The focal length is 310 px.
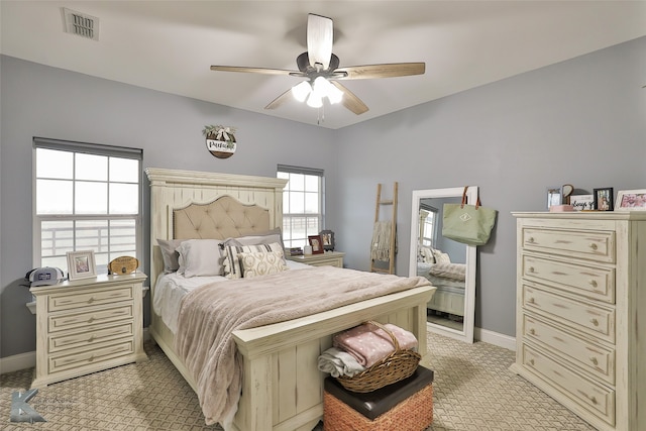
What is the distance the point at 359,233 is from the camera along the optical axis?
4512 millimetres

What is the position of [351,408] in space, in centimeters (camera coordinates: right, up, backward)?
(15, -103, -165)

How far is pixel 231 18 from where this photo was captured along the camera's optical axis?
6.69 ft

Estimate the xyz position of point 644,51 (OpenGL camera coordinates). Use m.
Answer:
(2.36, 1.20, -2.26)

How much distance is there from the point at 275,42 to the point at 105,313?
261cm

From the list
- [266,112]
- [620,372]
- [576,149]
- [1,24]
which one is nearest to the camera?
[620,372]

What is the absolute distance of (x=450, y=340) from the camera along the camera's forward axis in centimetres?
322

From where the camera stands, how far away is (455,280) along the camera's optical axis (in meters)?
3.32

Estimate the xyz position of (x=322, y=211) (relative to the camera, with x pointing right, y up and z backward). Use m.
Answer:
(-0.01, 0.06, -4.81)

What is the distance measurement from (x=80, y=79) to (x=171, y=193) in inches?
49.8

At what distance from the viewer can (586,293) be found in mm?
2010

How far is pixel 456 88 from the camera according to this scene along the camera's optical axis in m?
3.23

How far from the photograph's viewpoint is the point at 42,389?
2.31 metres

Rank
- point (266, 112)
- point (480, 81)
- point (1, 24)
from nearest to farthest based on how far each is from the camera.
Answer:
point (1, 24)
point (480, 81)
point (266, 112)

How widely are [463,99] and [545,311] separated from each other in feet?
7.27

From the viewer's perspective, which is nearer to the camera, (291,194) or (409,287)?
(409,287)

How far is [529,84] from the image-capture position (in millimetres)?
2854

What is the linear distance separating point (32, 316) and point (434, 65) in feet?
13.5

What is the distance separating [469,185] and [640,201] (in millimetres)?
1356

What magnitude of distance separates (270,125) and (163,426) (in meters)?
3.33

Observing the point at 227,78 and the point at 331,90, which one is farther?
the point at 227,78

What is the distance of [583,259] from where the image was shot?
2035mm

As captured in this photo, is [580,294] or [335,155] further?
[335,155]
